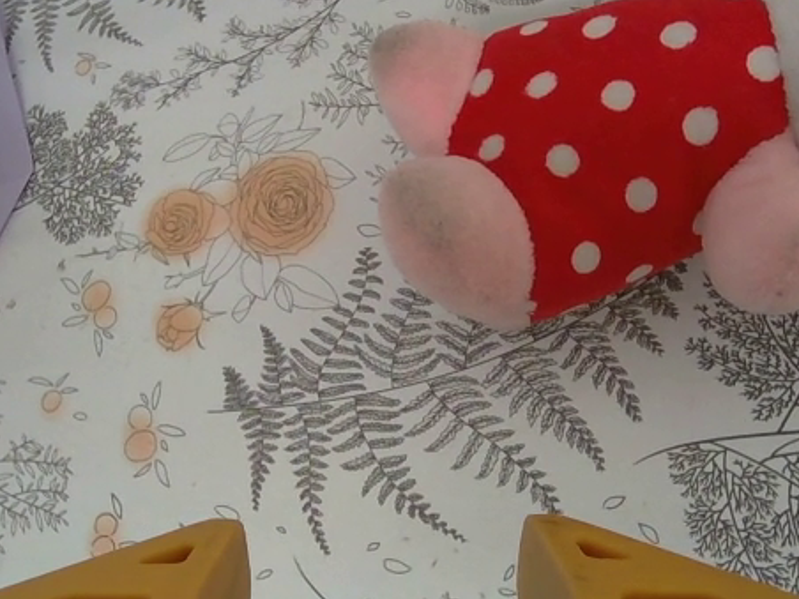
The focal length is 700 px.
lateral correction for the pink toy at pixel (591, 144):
Right.
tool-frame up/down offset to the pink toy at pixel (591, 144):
33 millimetres up.
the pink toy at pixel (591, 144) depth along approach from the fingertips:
92 millimetres.
